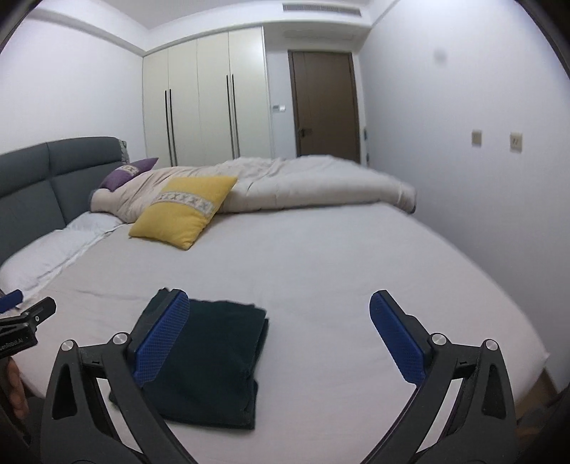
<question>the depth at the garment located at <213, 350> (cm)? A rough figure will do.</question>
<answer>~28 centimetres</answer>
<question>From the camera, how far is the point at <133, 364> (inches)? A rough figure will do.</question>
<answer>~2 inches</answer>
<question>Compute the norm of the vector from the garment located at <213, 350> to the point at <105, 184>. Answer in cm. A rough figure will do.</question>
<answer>~131 centimetres</answer>
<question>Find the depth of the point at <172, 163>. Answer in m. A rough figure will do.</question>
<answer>~2.29 metres</answer>
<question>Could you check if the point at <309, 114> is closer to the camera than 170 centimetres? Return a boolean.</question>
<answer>false</answer>
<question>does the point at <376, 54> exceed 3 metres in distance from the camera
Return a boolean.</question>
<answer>false</answer>
